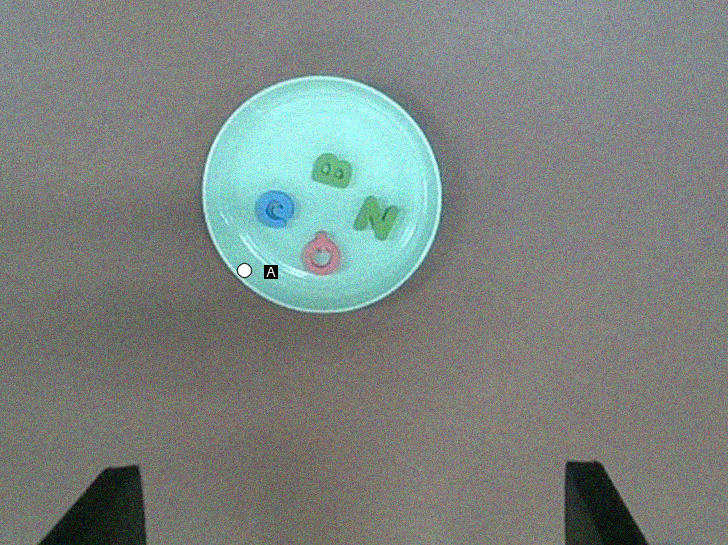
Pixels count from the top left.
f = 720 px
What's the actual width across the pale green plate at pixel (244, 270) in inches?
7.9
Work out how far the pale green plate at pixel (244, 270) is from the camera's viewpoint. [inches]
24.0
